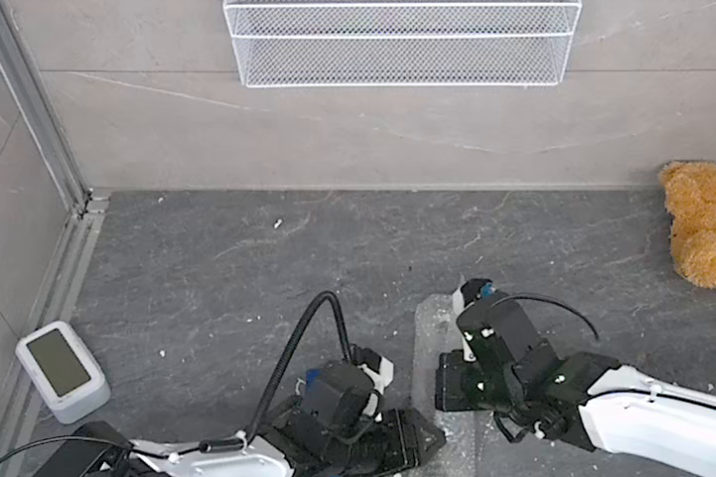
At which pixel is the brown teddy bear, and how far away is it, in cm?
(709, 205), 110.3 cm
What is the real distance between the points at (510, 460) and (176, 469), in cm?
52.7
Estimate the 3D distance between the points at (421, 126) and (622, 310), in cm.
42.4
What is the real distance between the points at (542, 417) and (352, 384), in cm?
19.2
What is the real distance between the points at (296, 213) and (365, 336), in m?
0.27
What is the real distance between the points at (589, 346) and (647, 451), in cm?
46.1
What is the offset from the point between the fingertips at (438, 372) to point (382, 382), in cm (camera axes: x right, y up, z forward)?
-6.9, -0.6, -3.7
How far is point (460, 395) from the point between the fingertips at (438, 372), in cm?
10.2
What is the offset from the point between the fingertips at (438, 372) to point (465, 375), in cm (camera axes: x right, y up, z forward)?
2.2, 1.4, -10.7
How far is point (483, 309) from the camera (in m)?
0.72
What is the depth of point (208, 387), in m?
1.00
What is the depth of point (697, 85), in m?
1.11
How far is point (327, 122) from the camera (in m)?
1.16
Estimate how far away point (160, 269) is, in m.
1.13
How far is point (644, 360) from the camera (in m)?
1.03
